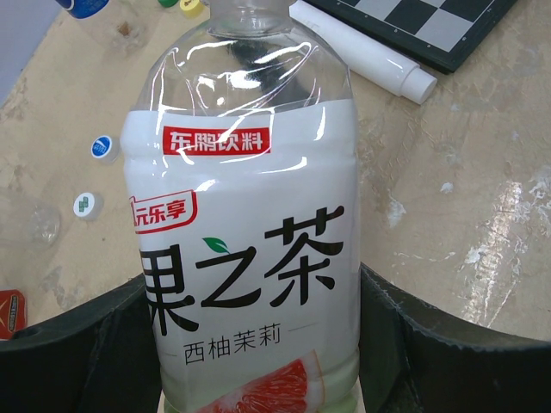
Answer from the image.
the cap seen at <87, 208> is the destination; in depth from the camera, the bottle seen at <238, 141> goes farther
For the cap seen at <87, 208> to be centred across the width of the image, it must move to the right.
Moving the white tube over to the cap seen at <87, 208> requires a horizontal shift in the frame to the left.
the depth move for the bottle to reach the white tube, relative to the camera, is farther
With the bottle as the reference, the white tube lies to the right in the picture.
Vertical direction of the white tube from the cap seen at <87, 208> in the frame: up
